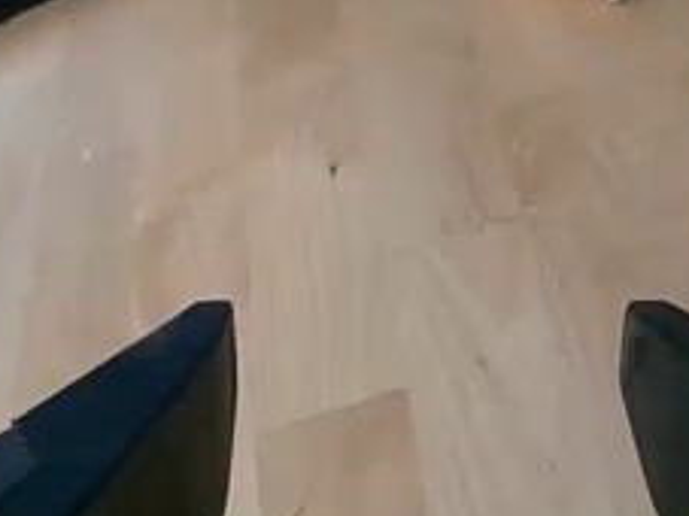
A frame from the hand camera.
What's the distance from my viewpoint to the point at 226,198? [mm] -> 358mm
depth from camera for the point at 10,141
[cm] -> 43.9cm
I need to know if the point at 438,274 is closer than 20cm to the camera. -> nope
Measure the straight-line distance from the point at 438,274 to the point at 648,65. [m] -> 0.095m
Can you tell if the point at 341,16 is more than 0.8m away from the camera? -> nope
